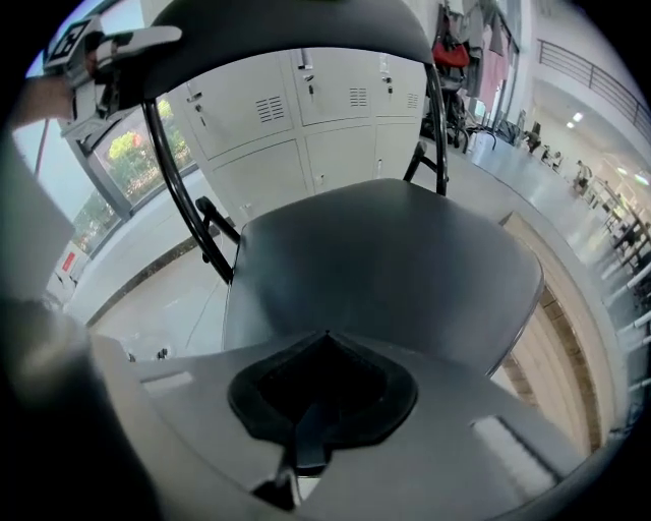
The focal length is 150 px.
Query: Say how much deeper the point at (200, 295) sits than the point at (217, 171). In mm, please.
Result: around 326 mm
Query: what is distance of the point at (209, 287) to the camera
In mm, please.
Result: around 696 mm
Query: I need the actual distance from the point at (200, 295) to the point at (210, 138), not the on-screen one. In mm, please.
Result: around 754 mm
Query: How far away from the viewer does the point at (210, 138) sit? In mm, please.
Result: around 278 mm
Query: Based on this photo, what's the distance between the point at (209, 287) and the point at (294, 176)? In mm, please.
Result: around 719 mm
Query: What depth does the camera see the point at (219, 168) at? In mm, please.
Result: around 345 mm
